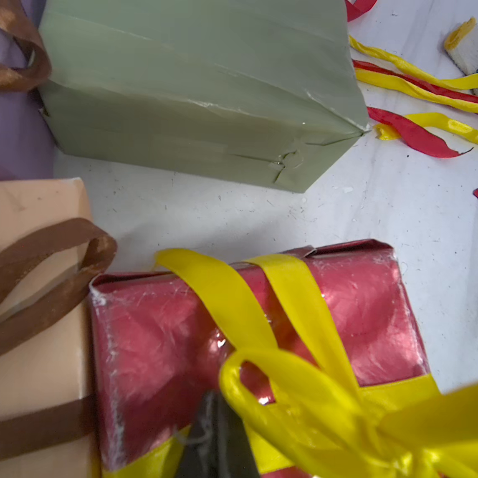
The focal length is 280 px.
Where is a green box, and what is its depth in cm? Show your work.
Pixel: (207, 87)
Opposite edges: (42, 96), (361, 96)
Span in pixels = 361 − 42 = 319 px
Actual span ≈ 16.9 cm
Depth = focal length × actual span / span in pixels = 280 × 16.9 / 319 = 14.8 cm
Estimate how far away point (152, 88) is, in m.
0.132
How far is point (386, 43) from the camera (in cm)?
29.7
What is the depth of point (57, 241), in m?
0.098
